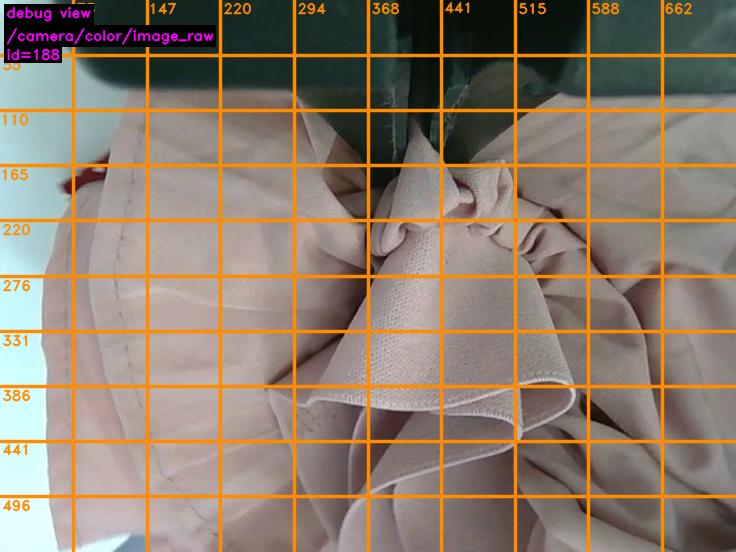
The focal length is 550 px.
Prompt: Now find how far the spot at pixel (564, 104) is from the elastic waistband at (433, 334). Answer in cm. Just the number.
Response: 6.9

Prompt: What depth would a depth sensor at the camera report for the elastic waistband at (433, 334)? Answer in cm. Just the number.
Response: 11.1

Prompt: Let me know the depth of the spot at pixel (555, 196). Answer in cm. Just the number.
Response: 13.4

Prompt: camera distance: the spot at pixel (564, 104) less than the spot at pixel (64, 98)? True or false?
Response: true

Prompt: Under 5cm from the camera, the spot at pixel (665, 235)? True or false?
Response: false

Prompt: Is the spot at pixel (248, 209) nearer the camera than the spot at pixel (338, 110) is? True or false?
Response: false

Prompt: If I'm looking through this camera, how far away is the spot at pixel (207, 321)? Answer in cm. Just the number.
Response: 12.7

